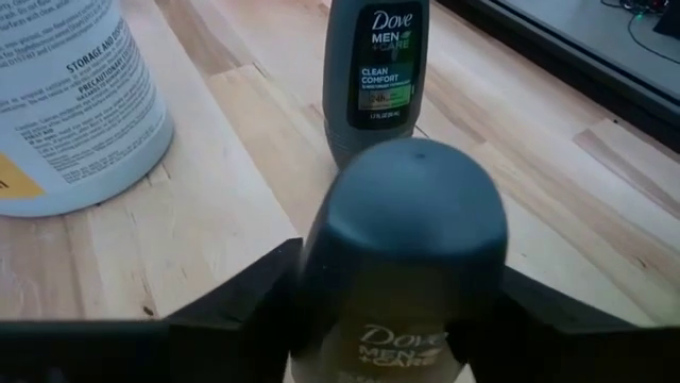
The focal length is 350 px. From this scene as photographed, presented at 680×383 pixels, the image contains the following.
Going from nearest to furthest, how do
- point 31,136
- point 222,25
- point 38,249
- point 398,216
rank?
point 398,216 → point 31,136 → point 38,249 → point 222,25

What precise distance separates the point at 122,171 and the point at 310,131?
105 millimetres

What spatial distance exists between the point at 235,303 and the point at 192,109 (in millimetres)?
193

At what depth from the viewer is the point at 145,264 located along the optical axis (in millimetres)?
160

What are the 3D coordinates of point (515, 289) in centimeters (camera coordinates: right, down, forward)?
(3.6, 2.0, 7.1)

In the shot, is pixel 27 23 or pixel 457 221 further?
pixel 27 23

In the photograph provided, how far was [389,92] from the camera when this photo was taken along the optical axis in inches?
5.65

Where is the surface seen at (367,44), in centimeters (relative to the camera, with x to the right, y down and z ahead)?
(1.0, -5.6, 13.0)

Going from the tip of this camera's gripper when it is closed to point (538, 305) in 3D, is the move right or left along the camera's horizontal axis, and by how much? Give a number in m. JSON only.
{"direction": "right", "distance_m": 0.026}

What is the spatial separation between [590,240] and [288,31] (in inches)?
10.11

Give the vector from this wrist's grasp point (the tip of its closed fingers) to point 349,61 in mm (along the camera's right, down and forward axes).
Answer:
(-7, -70, 26)

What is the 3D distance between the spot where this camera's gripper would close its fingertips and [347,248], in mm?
48

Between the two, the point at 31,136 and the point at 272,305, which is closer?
the point at 272,305

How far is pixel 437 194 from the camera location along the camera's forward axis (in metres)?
0.066

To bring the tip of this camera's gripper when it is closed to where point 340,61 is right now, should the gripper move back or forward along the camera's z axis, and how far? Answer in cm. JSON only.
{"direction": "forward", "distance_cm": 2.8}

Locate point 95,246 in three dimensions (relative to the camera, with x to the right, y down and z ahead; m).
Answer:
(-0.118, 0.026, 0.164)

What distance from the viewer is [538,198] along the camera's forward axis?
189mm

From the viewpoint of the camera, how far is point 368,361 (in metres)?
0.070

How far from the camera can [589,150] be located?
0.694 feet

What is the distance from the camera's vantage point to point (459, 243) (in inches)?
2.42

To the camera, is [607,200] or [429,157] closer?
[429,157]

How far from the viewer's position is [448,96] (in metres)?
0.239

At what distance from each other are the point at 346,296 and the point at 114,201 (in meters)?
0.167

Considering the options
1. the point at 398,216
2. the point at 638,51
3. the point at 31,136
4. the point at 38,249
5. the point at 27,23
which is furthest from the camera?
the point at 638,51

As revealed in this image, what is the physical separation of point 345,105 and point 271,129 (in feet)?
0.266

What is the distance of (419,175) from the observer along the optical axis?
0.069 m
